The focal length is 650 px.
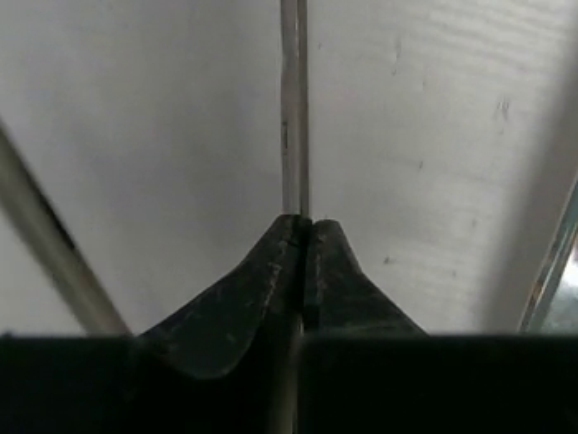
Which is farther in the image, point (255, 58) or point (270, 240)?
point (255, 58)

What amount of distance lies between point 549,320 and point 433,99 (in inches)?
2.80

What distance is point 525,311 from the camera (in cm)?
18.2

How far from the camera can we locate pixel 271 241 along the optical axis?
127 millimetres

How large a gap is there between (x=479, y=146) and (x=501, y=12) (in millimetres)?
35

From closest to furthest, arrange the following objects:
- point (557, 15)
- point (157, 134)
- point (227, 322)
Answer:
point (227, 322)
point (557, 15)
point (157, 134)

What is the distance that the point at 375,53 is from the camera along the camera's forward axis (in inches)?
6.50

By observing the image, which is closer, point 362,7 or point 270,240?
point 270,240

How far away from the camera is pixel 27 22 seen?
0.17 metres

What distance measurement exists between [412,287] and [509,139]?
0.05 meters

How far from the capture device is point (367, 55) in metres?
0.17

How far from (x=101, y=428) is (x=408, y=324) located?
0.197ft

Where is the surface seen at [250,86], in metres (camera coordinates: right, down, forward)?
(-0.010, -0.035, 0.172)

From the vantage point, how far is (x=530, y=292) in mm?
180

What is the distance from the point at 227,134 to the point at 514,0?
8.3 centimetres

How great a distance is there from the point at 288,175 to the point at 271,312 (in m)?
0.09

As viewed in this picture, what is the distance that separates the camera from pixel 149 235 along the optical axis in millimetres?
189

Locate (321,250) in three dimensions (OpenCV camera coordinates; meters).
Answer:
(0.006, 0.006, 0.121)

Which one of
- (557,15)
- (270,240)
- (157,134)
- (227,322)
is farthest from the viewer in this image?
(157,134)

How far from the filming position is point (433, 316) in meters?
0.19

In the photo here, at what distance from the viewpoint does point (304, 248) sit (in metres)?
0.12

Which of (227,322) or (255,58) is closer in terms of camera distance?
(227,322)

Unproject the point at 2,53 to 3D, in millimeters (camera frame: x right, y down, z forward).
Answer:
(-77, -44, 176)
